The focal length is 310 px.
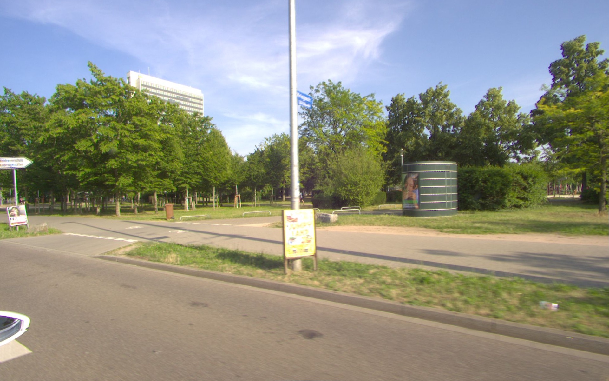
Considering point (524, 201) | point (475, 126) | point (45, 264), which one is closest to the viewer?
point (45, 264)

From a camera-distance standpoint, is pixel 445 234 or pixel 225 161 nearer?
pixel 445 234

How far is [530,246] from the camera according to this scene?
25.2 ft

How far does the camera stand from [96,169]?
69.5ft

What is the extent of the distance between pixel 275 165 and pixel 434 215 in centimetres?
2421

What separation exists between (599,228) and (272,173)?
91.6 ft

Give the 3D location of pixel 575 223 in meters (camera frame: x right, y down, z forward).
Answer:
(9.94, 0.98, 11.45)

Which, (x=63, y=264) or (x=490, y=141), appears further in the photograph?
(x=490, y=141)

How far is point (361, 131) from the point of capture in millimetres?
31658

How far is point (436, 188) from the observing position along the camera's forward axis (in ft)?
50.5

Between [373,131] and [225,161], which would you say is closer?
[225,161]

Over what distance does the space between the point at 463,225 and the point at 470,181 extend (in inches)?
331

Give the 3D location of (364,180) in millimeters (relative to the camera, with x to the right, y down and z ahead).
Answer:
(4792, -1230, 24972)

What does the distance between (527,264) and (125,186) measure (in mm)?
23321

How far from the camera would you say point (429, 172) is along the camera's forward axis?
1538 cm

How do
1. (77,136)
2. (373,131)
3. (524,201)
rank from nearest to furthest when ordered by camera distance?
(524,201) < (77,136) < (373,131)

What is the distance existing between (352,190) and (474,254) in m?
18.1

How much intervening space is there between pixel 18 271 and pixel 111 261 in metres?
1.74

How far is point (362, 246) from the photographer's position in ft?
27.6

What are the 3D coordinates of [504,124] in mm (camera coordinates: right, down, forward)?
(23468, -8058, 36675)

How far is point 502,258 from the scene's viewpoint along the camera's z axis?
21.5 feet

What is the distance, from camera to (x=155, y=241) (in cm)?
1031

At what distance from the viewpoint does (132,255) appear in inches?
322
